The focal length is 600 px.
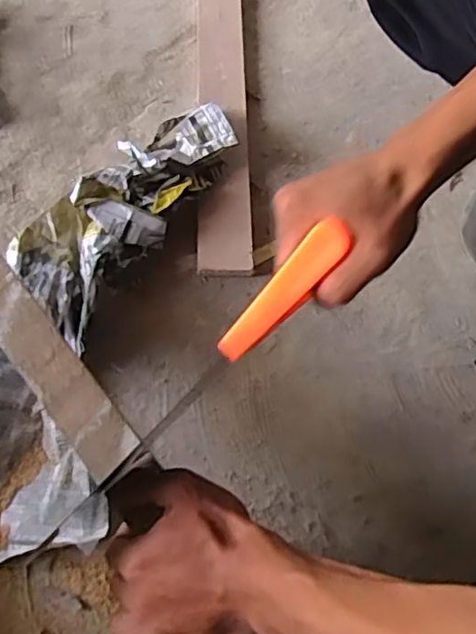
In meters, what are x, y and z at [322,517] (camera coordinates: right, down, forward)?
(0.070, 0.158, 0.577)

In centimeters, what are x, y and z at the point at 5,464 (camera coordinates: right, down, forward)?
(-20.2, 11.6, 55.9)

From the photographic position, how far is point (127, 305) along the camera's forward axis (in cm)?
60.4

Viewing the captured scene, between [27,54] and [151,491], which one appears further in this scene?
[27,54]

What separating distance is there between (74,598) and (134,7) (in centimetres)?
64.5

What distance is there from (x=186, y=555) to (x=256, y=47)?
56.2cm

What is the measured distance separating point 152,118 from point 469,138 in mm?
424

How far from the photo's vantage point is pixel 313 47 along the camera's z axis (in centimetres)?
71.4

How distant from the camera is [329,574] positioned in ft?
1.187

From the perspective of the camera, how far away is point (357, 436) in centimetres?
59.7

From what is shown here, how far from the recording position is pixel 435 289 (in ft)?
2.127

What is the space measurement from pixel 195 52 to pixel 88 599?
1.883ft

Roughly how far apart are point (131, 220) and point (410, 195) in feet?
0.992

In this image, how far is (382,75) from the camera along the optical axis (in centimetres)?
70.6

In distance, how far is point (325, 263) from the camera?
0.343 meters

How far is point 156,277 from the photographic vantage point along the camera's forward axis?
0.611m

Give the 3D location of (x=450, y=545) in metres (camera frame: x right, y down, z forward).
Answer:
(0.174, 0.175, 0.570)

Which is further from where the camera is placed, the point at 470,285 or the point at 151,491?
the point at 470,285

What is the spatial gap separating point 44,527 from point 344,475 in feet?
0.844

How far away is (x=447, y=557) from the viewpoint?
565 millimetres
